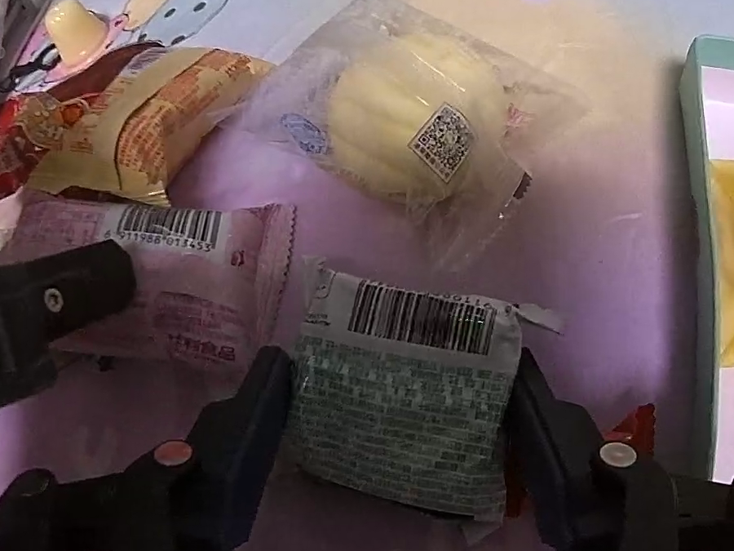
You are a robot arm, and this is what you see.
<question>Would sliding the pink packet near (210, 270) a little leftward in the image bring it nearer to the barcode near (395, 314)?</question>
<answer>no</answer>
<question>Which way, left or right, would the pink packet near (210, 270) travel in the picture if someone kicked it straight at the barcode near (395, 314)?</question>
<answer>right</answer>
